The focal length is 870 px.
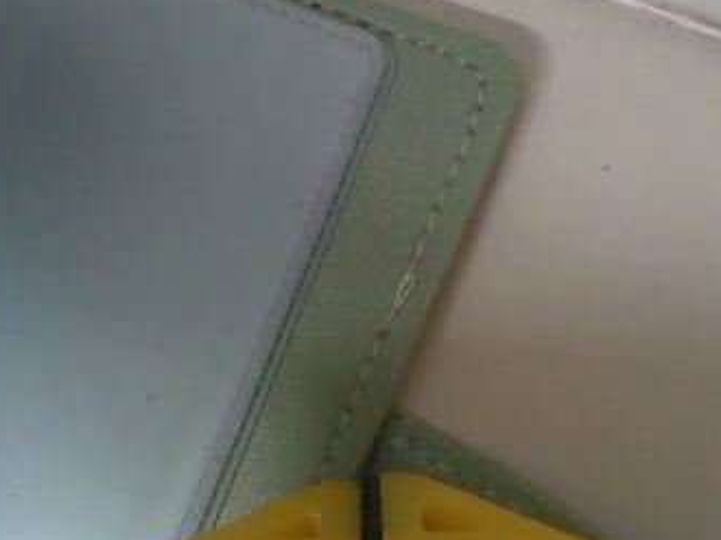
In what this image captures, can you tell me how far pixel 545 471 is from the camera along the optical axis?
94 millimetres

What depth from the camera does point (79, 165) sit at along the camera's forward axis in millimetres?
102

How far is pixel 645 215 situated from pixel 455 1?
0.106ft

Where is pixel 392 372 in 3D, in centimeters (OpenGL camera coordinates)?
(0.3, -1.1, -9.4)

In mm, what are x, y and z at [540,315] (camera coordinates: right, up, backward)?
(19, -5, -94)

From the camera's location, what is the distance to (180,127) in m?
0.099

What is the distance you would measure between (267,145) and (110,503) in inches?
1.76

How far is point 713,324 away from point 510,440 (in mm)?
24

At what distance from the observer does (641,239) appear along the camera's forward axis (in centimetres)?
9.1

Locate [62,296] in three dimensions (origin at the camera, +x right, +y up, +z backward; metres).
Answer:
(-0.035, -0.003, -0.102)

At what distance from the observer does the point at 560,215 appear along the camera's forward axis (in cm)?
9.4

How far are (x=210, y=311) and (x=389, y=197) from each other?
0.024 m

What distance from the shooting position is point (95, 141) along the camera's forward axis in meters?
0.102

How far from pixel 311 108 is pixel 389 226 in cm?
1.6

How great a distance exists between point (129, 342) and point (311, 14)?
4.3cm

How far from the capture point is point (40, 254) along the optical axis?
0.103 m

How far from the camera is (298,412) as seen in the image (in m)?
0.095

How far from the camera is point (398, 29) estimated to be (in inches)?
3.84
